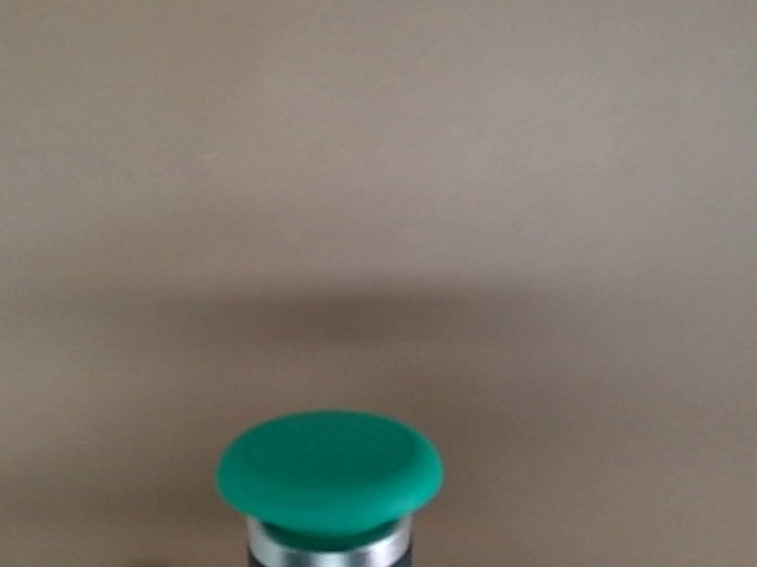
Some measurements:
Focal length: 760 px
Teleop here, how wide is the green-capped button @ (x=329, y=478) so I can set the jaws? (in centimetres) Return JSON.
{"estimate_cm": 4.1}
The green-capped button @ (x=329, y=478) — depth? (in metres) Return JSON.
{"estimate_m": 0.136}
